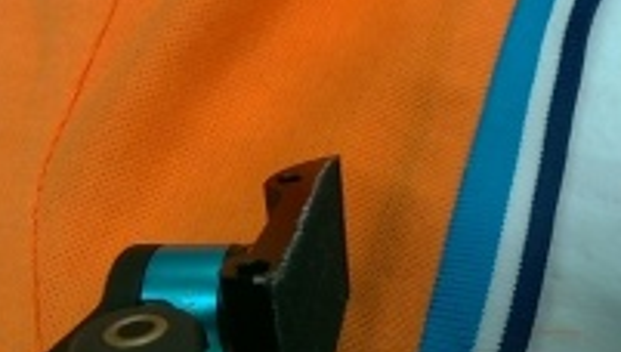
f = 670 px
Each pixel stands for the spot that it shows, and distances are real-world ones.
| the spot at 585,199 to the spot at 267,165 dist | 5.8 cm |
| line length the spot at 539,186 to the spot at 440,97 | 2.4 cm |
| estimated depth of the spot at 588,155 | 11.7 cm |
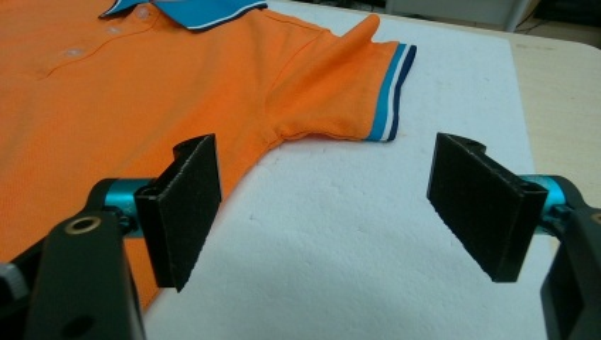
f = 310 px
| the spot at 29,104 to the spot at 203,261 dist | 17.8 cm |
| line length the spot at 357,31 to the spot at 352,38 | 1.0 cm |
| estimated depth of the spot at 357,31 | 26.3 cm |
